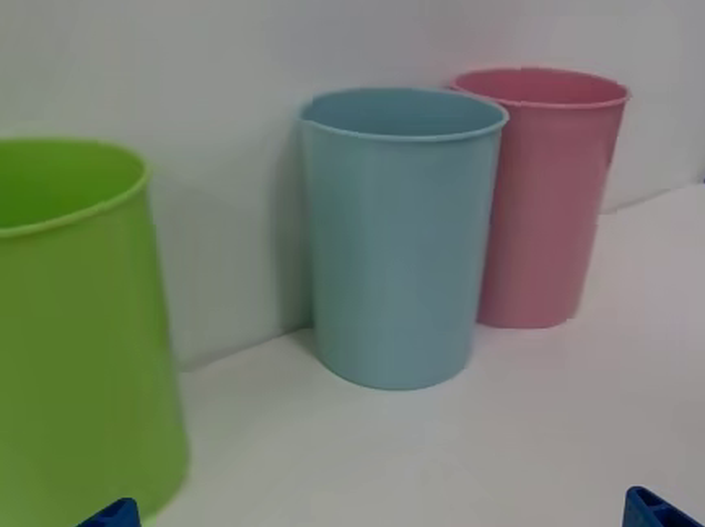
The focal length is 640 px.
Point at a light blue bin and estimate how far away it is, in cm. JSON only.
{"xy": [399, 210], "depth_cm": 47.1}
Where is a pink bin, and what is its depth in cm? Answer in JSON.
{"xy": [557, 145], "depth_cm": 54.6}
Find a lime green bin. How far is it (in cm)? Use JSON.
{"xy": [88, 384], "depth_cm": 36.1}
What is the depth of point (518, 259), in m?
0.61
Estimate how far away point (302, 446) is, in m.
0.51
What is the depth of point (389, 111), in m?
0.57
